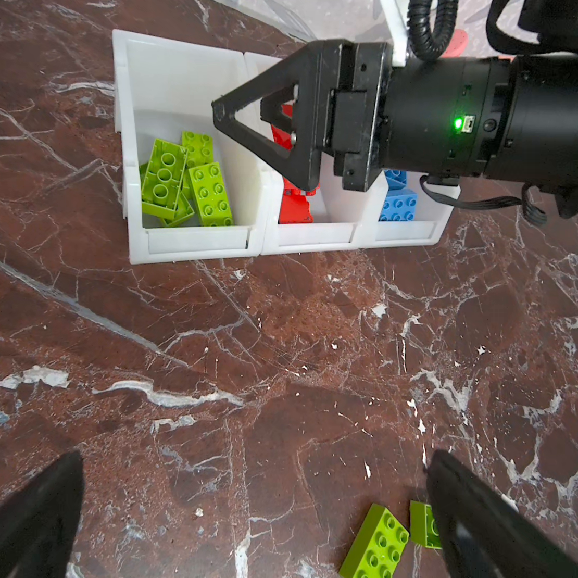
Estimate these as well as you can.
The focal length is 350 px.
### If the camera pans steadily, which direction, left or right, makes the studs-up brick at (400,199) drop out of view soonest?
left

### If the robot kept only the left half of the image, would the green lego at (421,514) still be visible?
no

